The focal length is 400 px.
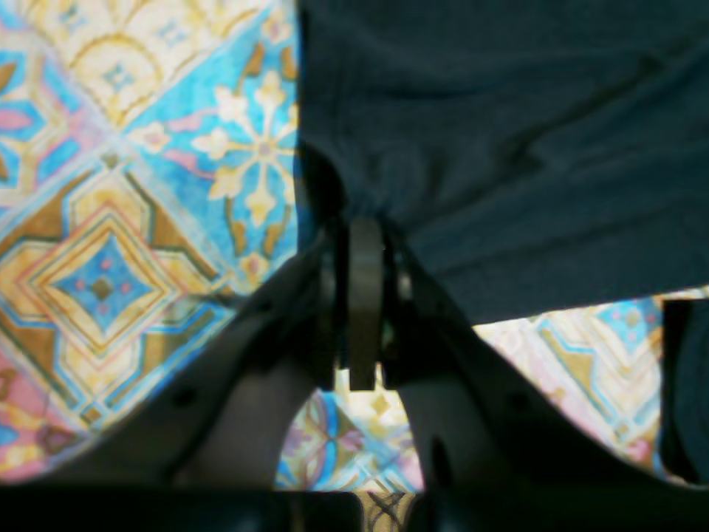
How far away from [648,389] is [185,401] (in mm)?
224

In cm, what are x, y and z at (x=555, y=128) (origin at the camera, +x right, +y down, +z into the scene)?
(9.0, -6.1, 17.9)

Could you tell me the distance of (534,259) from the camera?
18.2 centimetres

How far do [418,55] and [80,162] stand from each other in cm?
15.2

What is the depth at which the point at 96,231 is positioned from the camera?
0.17 m

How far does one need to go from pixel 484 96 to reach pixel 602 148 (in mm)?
59

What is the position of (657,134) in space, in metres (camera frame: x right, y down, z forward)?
(0.141, -0.061, 0.184)

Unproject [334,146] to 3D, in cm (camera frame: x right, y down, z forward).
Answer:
(-0.9, -5.3, 17.8)

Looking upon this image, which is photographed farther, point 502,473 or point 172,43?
point 172,43

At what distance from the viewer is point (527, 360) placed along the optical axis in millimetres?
191

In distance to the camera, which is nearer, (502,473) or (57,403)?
(502,473)

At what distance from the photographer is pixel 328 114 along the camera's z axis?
178mm

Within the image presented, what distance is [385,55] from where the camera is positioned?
0.18 meters

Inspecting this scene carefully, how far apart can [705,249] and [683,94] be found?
2.93 inches

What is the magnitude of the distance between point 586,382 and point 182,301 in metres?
0.19

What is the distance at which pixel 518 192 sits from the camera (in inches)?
6.96

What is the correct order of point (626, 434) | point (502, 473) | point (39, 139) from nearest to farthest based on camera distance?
point (502, 473) → point (39, 139) → point (626, 434)

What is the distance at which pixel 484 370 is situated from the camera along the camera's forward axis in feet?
0.22

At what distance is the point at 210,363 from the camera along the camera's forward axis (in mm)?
68

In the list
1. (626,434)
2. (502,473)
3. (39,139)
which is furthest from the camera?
(626,434)

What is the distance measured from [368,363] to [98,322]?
13.4 cm

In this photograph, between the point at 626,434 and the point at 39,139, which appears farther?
the point at 626,434

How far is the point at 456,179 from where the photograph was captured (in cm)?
17.6
